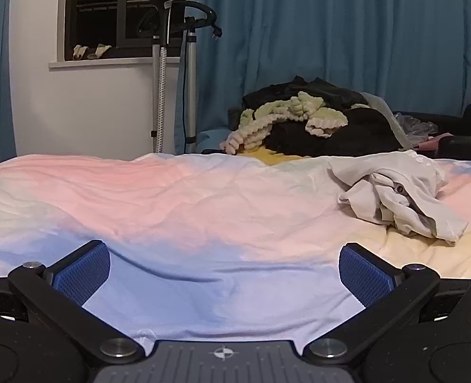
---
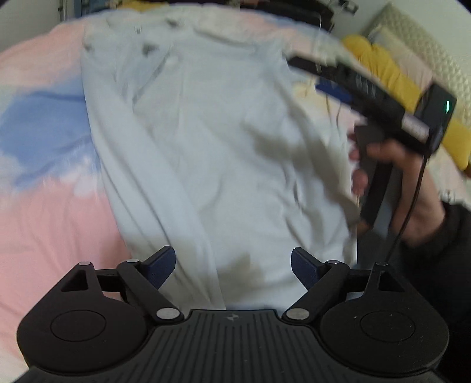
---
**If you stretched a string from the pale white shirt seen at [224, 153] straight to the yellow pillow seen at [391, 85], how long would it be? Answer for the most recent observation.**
I'd say 1035 mm.

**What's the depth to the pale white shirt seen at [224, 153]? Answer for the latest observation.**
Depth: 275 mm.

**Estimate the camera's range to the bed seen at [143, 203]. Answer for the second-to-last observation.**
Close to 521 mm.

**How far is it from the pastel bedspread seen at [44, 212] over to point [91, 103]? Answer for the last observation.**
Just about 168 mm.

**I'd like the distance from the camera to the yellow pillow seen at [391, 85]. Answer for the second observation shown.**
Roughly 756 mm from the viewpoint.

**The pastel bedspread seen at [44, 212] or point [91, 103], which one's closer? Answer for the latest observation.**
Going with the pastel bedspread seen at [44, 212].

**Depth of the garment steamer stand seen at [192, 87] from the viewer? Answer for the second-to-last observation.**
It's 1335 mm away.

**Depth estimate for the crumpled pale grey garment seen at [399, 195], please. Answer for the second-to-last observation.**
About 494 mm.

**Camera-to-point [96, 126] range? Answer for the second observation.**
About 234 mm.

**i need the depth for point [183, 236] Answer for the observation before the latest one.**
445 mm.

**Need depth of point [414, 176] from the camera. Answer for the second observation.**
Maybe 158 mm.

